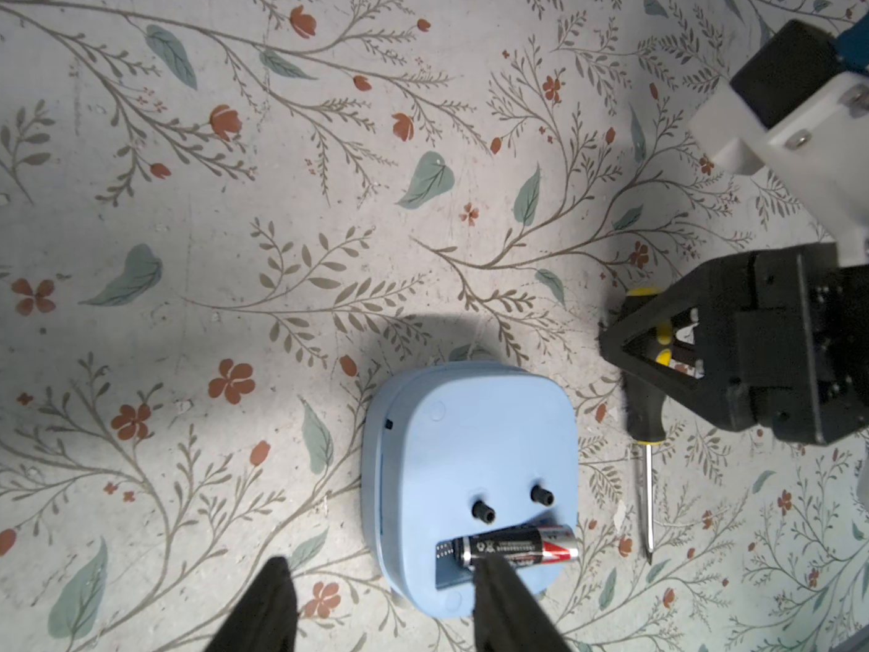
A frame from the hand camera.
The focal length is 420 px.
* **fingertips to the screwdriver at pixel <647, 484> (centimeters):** 22.5
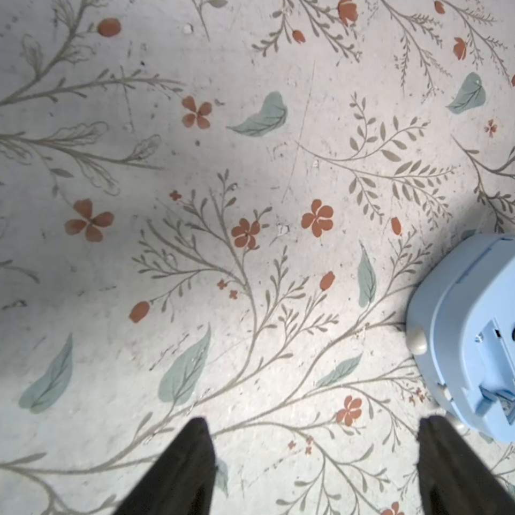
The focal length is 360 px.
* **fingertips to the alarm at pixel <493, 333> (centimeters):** 12.4
